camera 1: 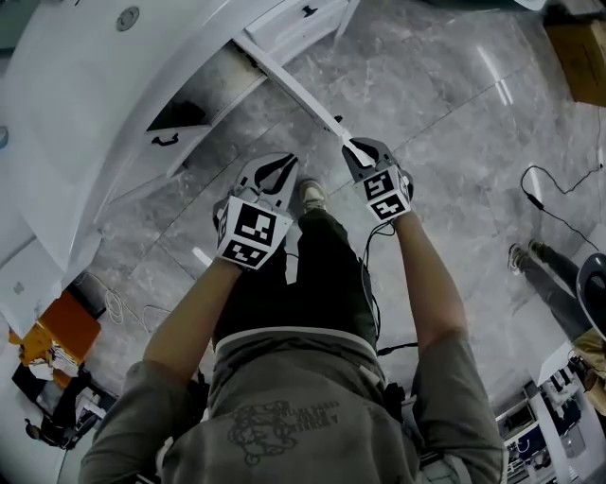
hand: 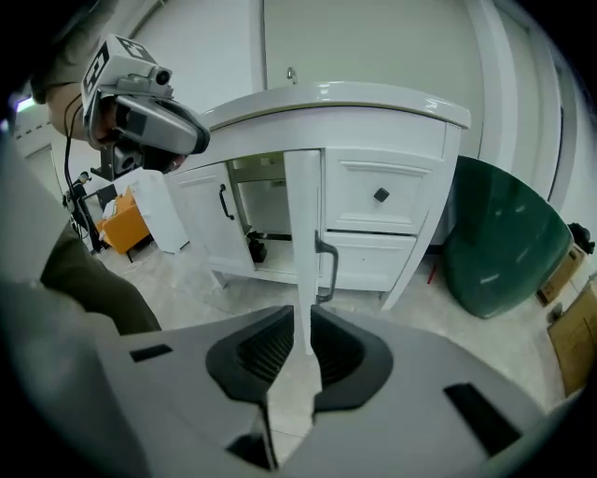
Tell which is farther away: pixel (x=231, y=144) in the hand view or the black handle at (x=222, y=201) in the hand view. black handle at (x=222, y=201) in the hand view
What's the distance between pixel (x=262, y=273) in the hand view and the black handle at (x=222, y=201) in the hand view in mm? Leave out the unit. 353
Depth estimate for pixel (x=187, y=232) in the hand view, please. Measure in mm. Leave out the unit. 571
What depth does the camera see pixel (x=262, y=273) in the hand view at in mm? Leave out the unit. 617
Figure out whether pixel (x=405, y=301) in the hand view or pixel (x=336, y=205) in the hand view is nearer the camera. pixel (x=336, y=205) in the hand view
